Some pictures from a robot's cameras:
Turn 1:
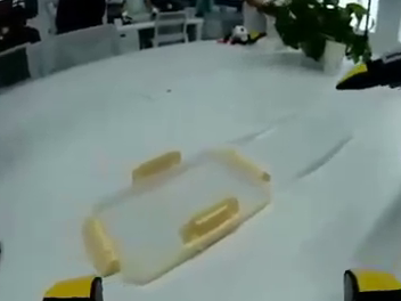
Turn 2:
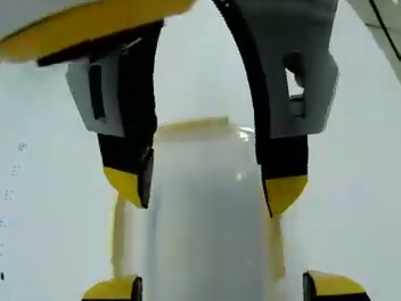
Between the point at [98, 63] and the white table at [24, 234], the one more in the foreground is the point at [98, 63].
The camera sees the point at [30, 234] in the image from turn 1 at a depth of 21 centimetres.
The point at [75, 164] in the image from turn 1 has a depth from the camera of 31 centimetres.
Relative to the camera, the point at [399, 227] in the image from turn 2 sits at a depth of 18 centimetres.
